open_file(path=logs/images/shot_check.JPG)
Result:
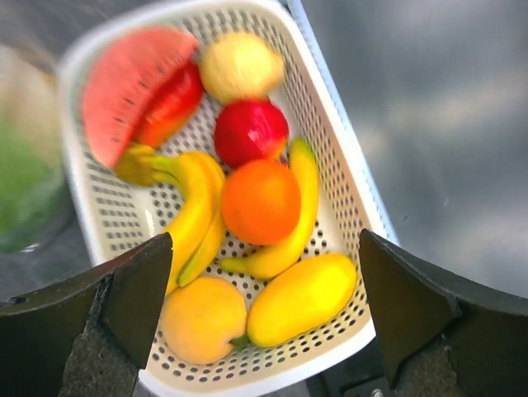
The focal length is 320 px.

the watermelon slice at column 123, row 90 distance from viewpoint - 305 mm.
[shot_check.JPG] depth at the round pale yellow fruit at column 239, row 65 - 316 mm.
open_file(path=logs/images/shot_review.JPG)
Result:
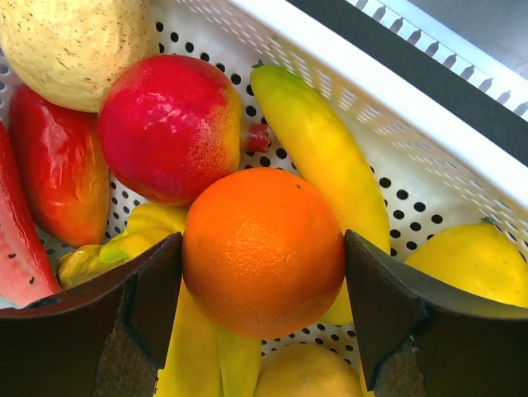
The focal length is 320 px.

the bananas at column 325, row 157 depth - 156 mm.
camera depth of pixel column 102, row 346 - 74 mm.
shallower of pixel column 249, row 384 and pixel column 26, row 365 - Pixel column 26, row 365.
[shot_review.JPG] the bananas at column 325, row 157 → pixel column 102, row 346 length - 118 mm.
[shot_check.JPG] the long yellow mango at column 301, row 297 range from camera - 293 mm.
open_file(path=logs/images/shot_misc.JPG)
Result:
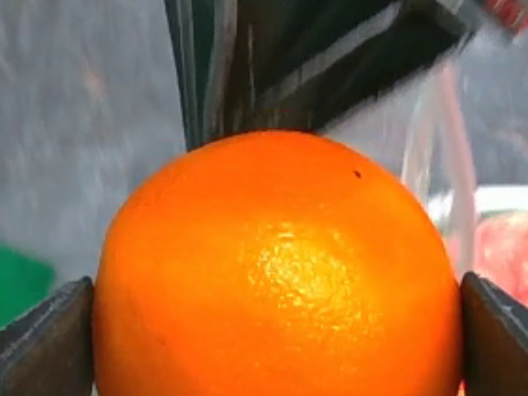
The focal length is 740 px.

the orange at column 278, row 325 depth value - 114 mm.
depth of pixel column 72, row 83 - 586 mm.
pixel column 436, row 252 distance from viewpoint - 131 mm.
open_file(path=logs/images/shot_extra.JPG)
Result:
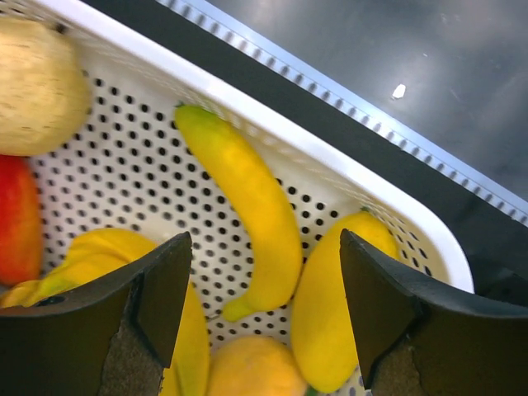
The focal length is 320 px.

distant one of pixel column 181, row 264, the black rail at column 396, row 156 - The black rail at column 396, row 156.
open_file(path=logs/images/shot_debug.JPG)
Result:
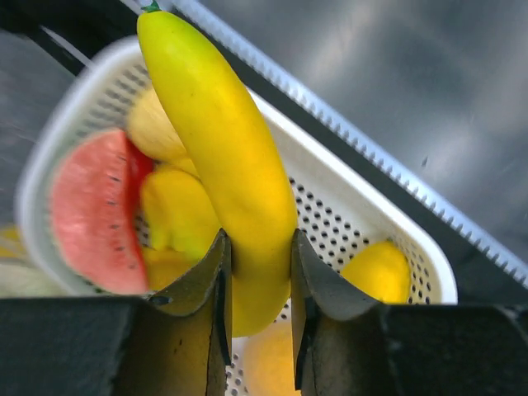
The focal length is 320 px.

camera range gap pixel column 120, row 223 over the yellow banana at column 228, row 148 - 176 mm.
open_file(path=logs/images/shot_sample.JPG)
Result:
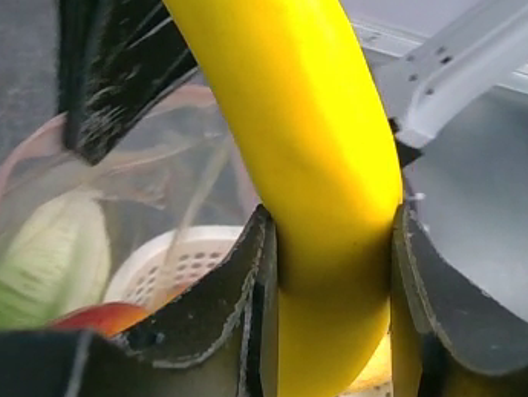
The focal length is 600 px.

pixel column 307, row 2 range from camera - 117 mm.
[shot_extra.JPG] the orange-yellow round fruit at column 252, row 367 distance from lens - 214 mm.
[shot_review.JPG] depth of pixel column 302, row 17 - 99 mm.
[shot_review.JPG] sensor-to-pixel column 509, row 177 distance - 94 mm.
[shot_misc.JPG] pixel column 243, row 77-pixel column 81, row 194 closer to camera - Pixel column 243, row 77.
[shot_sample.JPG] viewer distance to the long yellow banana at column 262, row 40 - 117 mm.
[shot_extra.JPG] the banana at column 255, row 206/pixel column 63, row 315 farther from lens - The banana at column 255, row 206.
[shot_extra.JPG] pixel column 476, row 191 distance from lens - 235 mm.
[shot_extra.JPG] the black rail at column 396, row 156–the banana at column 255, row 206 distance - 108 mm.
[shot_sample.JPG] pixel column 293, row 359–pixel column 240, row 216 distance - 410 mm.
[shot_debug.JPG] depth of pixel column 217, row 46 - 335 mm.
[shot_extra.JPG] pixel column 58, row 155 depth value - 236 mm.
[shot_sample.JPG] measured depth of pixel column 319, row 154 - 126 mm.
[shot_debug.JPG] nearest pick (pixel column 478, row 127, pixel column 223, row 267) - Pixel column 223, row 267.
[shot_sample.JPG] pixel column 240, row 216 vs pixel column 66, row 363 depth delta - 526 mm.
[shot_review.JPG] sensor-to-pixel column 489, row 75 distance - 161 mm.
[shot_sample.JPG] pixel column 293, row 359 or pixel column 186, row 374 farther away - Pixel column 293, row 359.
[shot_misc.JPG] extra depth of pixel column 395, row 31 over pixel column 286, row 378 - 47 mm.
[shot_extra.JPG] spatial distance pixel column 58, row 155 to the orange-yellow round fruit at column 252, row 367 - 205 mm.
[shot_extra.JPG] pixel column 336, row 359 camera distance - 206 mm.
